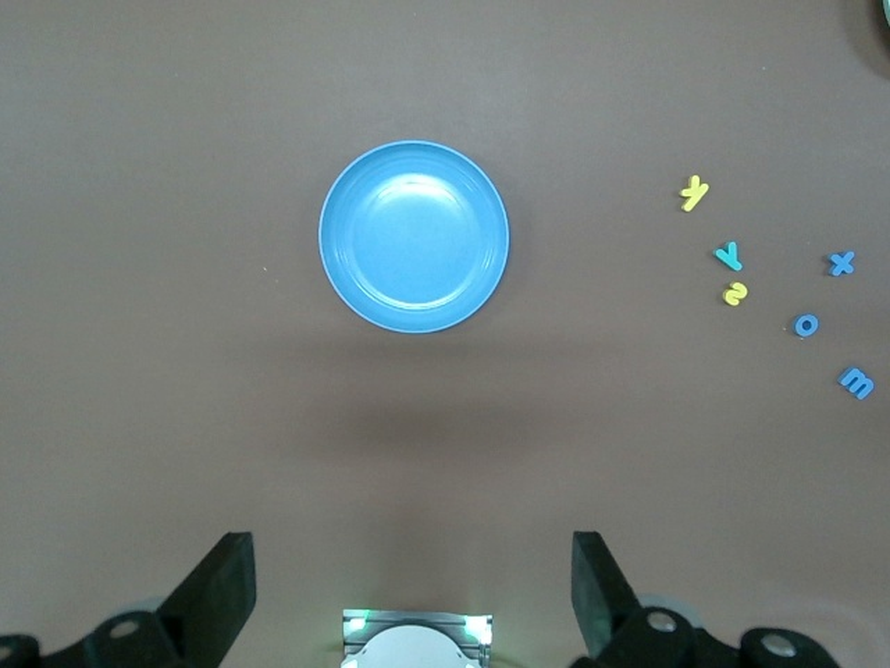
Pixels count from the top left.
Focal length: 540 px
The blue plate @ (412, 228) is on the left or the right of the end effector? Left
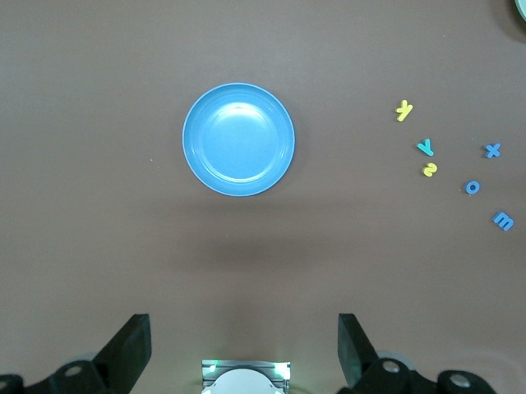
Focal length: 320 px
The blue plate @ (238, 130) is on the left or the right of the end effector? Left
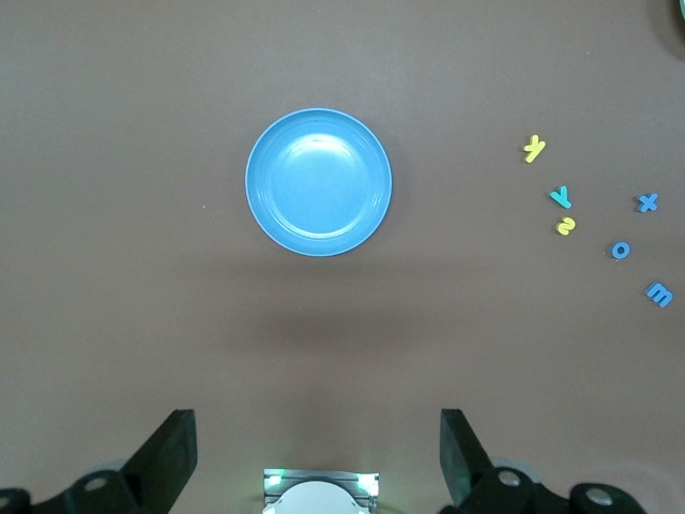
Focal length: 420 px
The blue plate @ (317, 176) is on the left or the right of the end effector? Left
